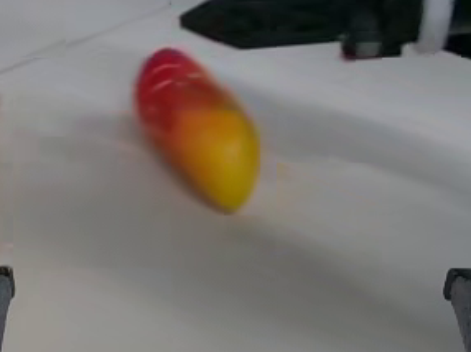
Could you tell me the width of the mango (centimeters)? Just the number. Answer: 5
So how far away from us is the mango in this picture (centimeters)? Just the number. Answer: 32
